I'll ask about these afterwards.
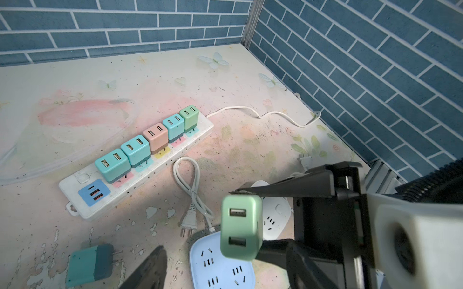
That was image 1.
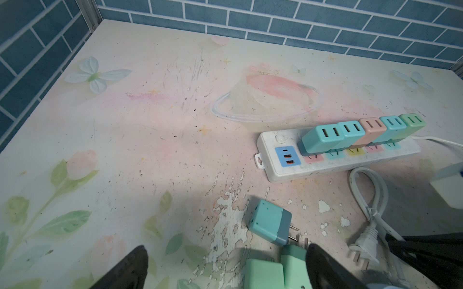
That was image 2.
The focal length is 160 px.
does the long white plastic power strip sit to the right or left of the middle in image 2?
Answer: right
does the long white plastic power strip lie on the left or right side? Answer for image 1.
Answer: left
